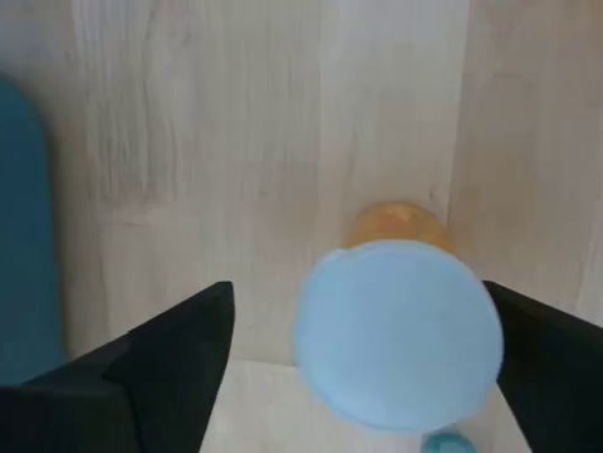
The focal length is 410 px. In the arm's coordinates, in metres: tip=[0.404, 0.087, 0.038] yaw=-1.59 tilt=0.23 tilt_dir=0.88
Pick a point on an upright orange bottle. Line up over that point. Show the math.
Upright orange bottle: at (400, 330)
Spot straight below the gripper: (356, 301)
Error right in the image ≈ 0.011 m
Error up in the image ≈ 0.003 m
Image right, in the arm's axes = (cos(yaw), sin(yaw)) = (cos(-1.59), sin(-1.59)) = (-0.019, -1.000)
Image up, in the arm's axes = (-sin(yaw), cos(yaw)) = (1.000, -0.019)
Move = error right × image right + error up × image up = 0.011 × (-0.019, -1.000) + 0.003 × (1.000, -0.019) = (0.003, -0.011) m
New position = tip + move = (0.404, 0.087) + (0.003, -0.011) = (0.407, 0.076) m
Distance to move = √(0.003² + (-0.011)²) = 0.011 m
Lined up to begin with (within 0.02 m)? 0.011 < 0.02, so yes
